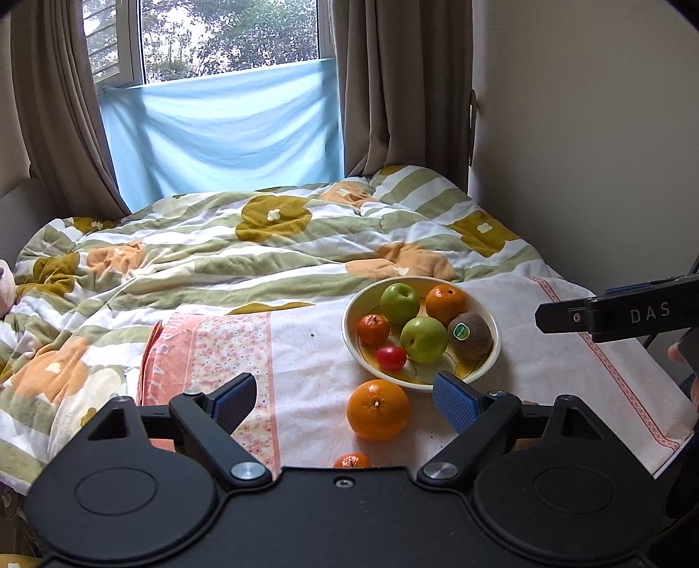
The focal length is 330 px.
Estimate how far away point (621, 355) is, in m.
0.343
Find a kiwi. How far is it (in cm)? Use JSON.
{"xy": [469, 332], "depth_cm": 35.9}
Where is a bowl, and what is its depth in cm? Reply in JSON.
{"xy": [413, 373], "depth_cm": 36.4}
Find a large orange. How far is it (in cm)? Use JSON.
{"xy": [379, 407], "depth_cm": 28.5}
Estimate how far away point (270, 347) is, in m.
0.412
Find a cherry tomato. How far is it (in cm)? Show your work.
Location: (392, 358)
Opposite edges: (376, 358), (406, 358)
Size in pixels = 406 - 376 = 30 px
Real size: about 3.4 cm
Depth = focal length * real size / size in pixels = 330 * 3.4 / 30 = 37.4 cm
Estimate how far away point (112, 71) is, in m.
0.936
